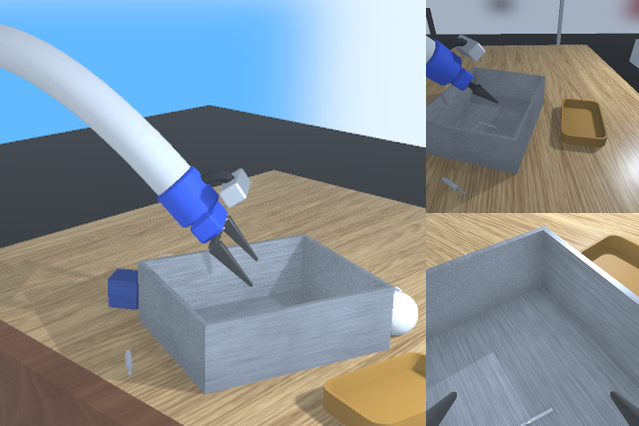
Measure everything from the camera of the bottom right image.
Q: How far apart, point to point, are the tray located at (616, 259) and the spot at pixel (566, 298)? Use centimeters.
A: About 14.2 cm, straight-line.
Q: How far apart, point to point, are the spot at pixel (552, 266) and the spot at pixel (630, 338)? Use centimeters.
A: About 11.3 cm, straight-line.
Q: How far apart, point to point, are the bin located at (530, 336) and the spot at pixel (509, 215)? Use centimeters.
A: About 30.0 cm, straight-line.
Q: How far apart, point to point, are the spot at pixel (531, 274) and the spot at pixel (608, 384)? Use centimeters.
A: About 15.4 cm, straight-line.
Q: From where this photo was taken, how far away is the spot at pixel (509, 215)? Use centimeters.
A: Looks like 37.7 cm.
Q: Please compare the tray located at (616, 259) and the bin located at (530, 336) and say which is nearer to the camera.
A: The bin, it seems.
